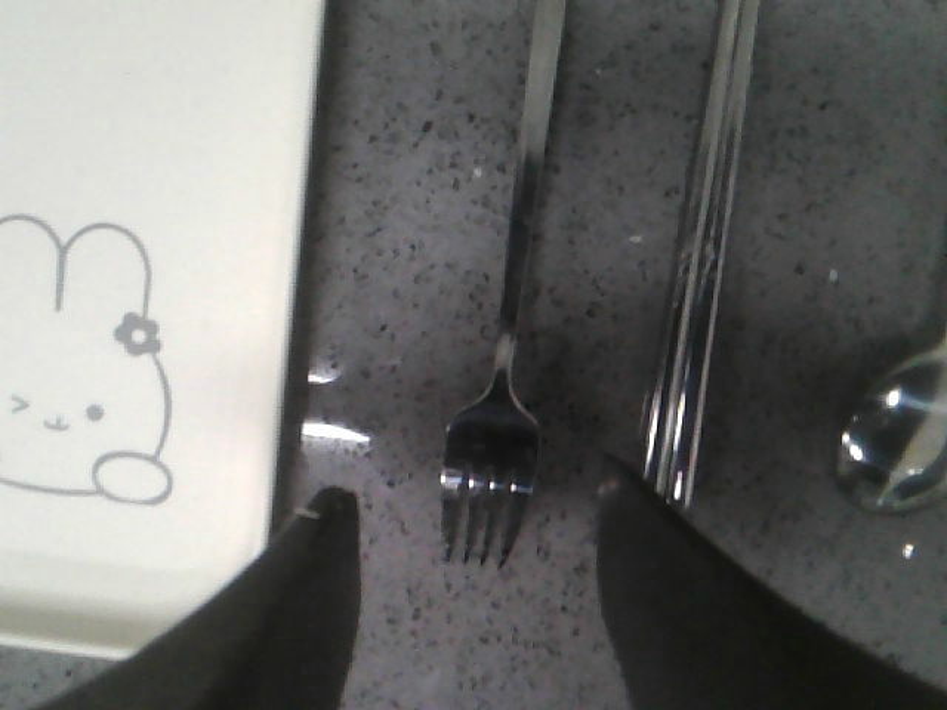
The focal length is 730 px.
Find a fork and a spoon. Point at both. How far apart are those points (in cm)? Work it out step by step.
Fork: pixel (491, 447), depth ~ 18.8 cm
Spoon: pixel (892, 451), depth ~ 19.4 cm
Gap across the image ~ 10.6 cm
Depth gap = 19.4 - 18.8 = 0.6 cm
Distance = sqrt(gap across the image**2 + depth gap**2) = sqrt(10.6**2 + 0.6**2) = 10.6 cm
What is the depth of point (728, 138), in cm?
18.7
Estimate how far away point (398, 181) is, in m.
0.188
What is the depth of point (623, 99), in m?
0.187
